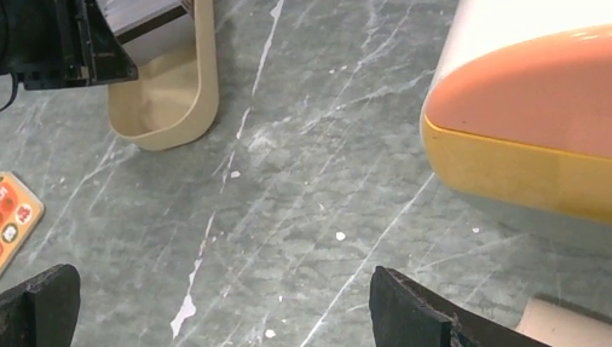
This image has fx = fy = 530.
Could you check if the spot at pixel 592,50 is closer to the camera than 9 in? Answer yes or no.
Yes
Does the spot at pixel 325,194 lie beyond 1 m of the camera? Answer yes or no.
No
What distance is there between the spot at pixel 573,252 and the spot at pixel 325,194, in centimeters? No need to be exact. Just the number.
18
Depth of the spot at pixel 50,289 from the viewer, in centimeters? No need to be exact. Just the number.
12
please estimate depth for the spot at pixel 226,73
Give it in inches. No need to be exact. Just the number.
20
